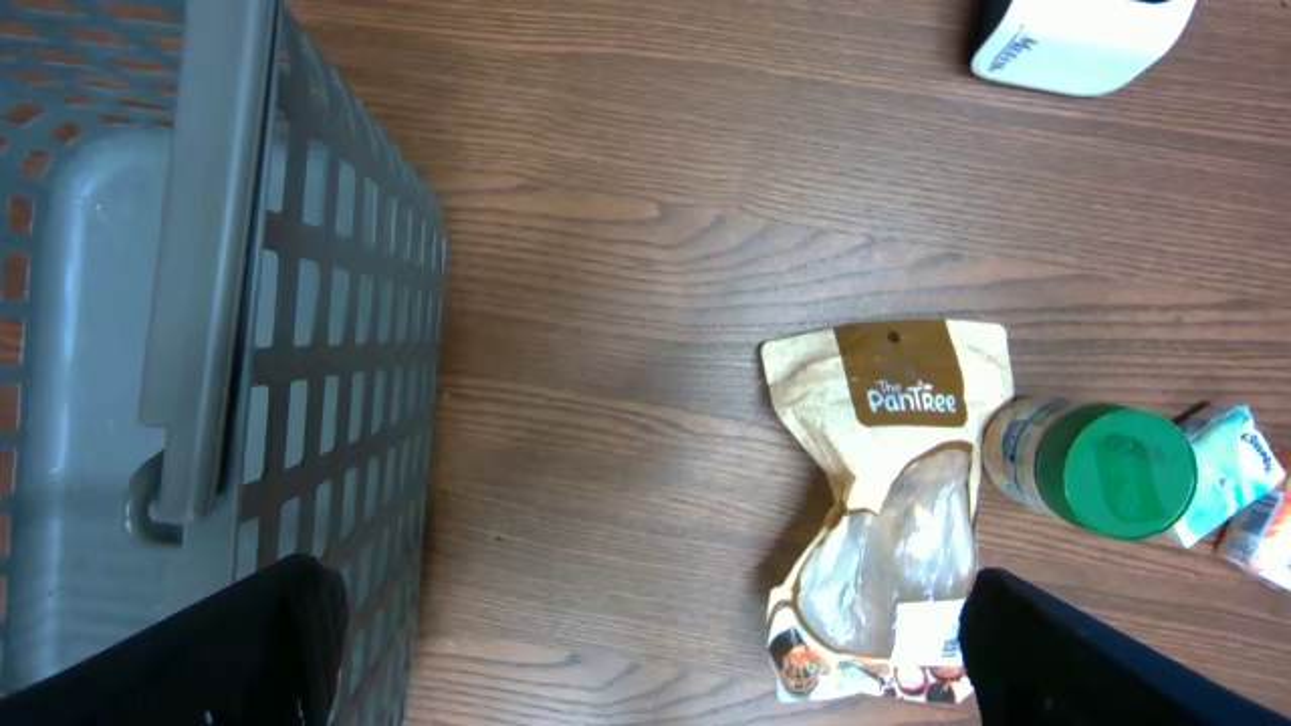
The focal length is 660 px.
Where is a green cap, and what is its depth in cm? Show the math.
Location: (1114, 460)
Endpoints: (1103, 533), (1130, 411)
Size in pixels = √((1130 − 1103)² + (533 − 411)²) = 125 px
Physical size ≈ 6.2 cm
Distance = focal length × physical size ÷ size in pixels = 660 × 6.2 ÷ 125 = 32.7 cm
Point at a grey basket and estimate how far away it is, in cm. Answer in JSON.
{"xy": [222, 243], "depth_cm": 13.2}
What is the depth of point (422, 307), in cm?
34.1
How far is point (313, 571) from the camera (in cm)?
9.2
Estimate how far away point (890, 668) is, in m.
0.376
